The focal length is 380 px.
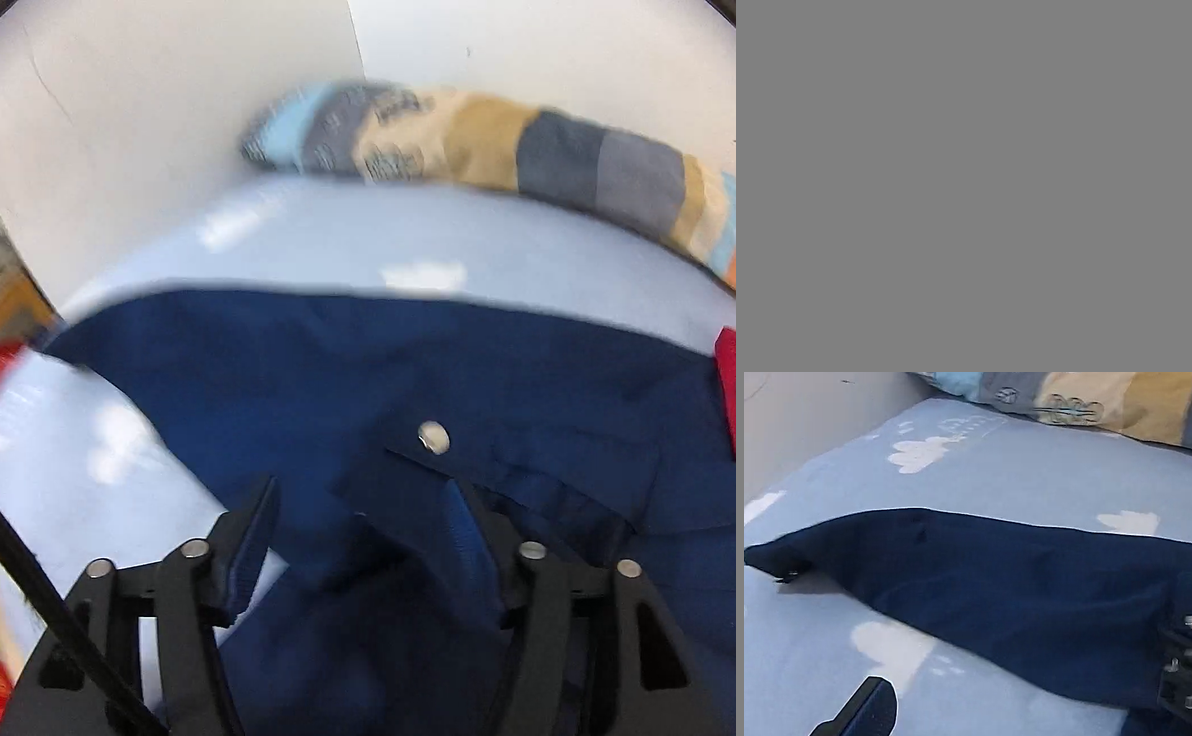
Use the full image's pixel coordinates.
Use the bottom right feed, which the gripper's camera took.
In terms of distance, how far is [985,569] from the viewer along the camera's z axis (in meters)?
0.384

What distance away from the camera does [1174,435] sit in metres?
0.551

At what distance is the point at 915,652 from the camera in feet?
1.075

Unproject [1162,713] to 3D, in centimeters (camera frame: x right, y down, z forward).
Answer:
(13.9, 12.0, 23.9)

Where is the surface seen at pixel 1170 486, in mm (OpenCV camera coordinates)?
(287, -101, 492)

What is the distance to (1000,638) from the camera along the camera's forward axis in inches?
12.76

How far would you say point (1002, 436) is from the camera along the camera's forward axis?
0.662 metres

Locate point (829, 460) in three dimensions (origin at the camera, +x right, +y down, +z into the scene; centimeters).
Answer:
(-25.9, -16.7, 65.7)

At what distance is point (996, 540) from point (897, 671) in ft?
0.587

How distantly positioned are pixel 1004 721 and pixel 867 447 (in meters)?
0.572

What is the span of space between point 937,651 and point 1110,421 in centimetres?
50.8

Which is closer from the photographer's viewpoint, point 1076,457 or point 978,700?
point 978,700

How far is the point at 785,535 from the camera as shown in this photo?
1.174 feet

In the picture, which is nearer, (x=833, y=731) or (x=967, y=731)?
(x=833, y=731)

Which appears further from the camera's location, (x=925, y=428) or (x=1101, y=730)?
(x=925, y=428)

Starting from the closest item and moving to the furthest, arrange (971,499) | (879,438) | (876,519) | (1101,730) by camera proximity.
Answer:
(1101,730) → (876,519) → (971,499) → (879,438)

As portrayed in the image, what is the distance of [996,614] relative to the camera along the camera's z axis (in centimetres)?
34.3

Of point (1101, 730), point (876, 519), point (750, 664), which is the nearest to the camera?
point (1101, 730)

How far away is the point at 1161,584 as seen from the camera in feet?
1.111

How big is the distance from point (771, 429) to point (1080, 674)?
0.676 metres

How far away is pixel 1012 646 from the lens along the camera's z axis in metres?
0.316

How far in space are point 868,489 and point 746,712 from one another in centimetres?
36.1

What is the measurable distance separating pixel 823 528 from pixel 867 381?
53.4cm
